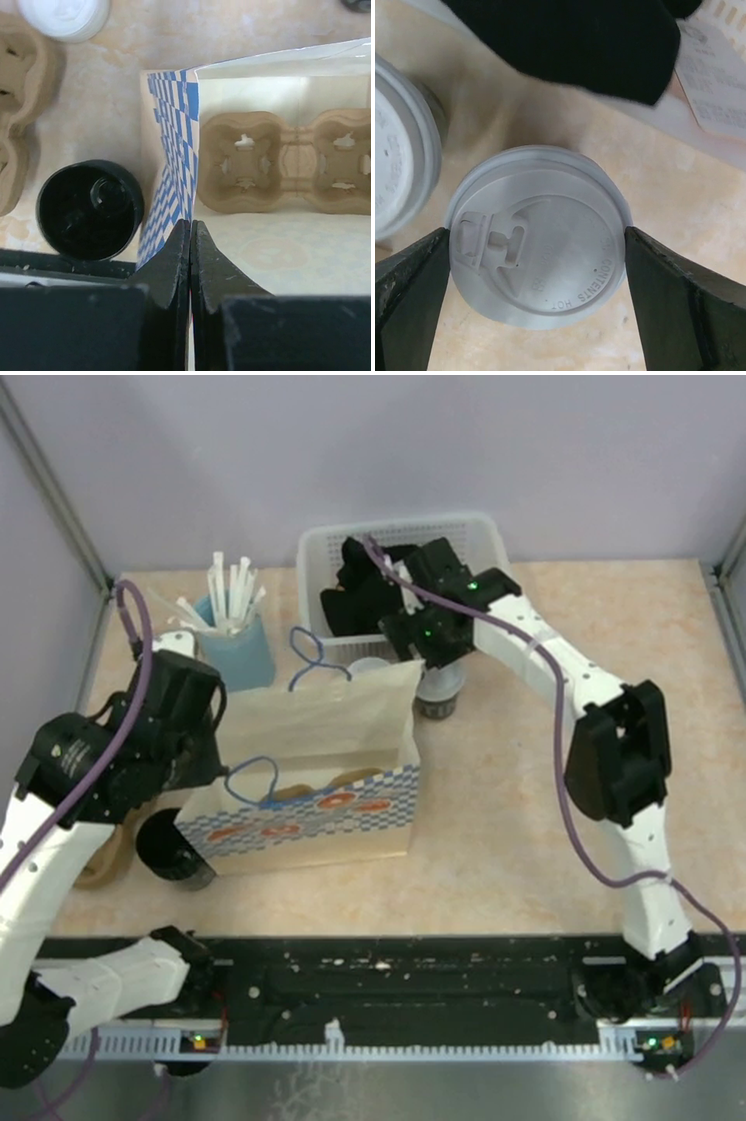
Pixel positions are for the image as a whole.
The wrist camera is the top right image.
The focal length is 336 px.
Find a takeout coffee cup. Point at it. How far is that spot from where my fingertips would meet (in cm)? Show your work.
Where the fingertips would meet: pixel (538, 233), depth ~ 14.9 cm
Takeout coffee cup: pixel (538, 236), depth ~ 14.1 cm
Ahead = object depth - fingertip depth = 14.1 - 14.9 = -0.8 cm
Right of the fingertips ~ 0.0 cm
Down from the fingertips ~ 0.0 cm
Total distance = sqrt(ahead**2 + right**2 + down**2) = sqrt((-0.8)**2 + 0.0**2 + 0.0**2) = 0.8 cm
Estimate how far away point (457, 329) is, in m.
0.289
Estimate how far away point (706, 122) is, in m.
0.129
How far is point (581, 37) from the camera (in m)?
0.096
